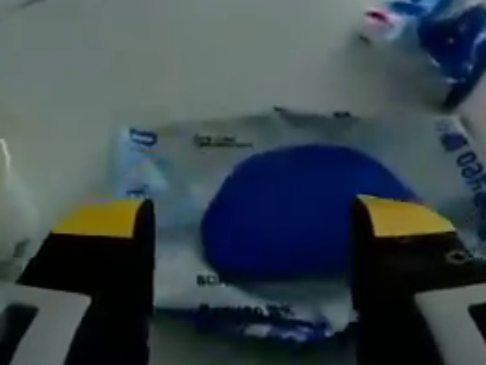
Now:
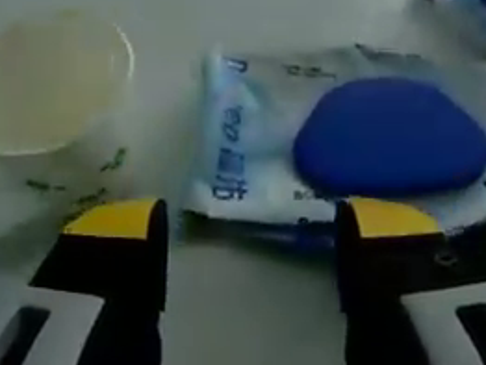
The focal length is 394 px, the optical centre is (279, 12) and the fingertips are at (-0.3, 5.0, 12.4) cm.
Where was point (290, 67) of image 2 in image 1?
[201, 138]
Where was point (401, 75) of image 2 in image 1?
[325, 140]
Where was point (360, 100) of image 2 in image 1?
[275, 172]
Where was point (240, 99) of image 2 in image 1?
[145, 176]
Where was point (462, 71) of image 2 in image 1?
[398, 126]
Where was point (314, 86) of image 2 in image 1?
[226, 157]
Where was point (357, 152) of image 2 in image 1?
[267, 231]
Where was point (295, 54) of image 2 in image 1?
[208, 123]
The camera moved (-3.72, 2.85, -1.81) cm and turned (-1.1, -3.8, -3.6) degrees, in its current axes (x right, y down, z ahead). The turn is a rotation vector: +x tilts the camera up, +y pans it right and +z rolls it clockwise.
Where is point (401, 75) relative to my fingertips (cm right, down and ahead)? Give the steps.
Match in image 1: (325, 140)
Lens distortion: small
Corrected for the turn = (325, 140) rotated by (1.1, 3.8, 3.6) degrees = (343, 136)
Shift in y = 136 − 75 = 61 px
Pixels from centre = 136 − 12 = 124 px
Depth = (focal length × move down − pixels from centre × move ahead) / shift = (394 × 2.85 − 124 × (-1.81)) / 61 = (1122.9 − (-224.44)) / 61 = 1347.34 / 61 = 22.1 cm
Right of the camera ≈ 7.1 cm
Down from the camera ≈ 3.6 cm
Offset = (right, down, depth) − fingertips = (7.1, 3.6, 22.1) − (-0.3, 5.0, 12.4) = (7.4, -1.4, 9.7) cm
Between the fingers? no
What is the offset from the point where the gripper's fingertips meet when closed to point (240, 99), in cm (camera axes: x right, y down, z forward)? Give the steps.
Match in image 1: (145, 176)
Lens distortion: too large to triangulate
Estimated depth ≈ 19.0 cm
Right of the camera = (x − centre x) × depth / focal length = (240 − 279) × 19.0 / 394 = -1.9 cm
Down from the camera = (y − centre y) × depth / focal length = (99 − 12) × 19.0 / 394 = 4.2 cm
Offset = (right, down, depth) − fingertips = (-1.9, 4.2, 19.0) − (-0.3, 5.0, 12.4) = (-1.6, -0.8, 6.6) cm
Between the fingers? no
